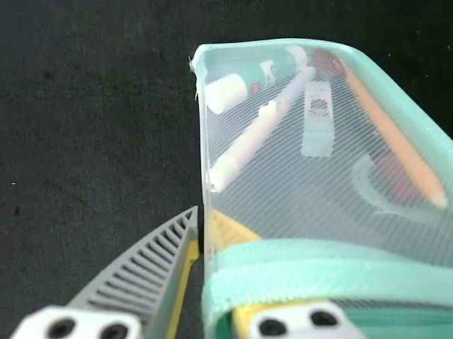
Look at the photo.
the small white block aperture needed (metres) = 0.020
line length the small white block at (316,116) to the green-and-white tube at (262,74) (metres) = 0.052
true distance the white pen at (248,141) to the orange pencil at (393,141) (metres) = 0.090
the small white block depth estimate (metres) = 0.230
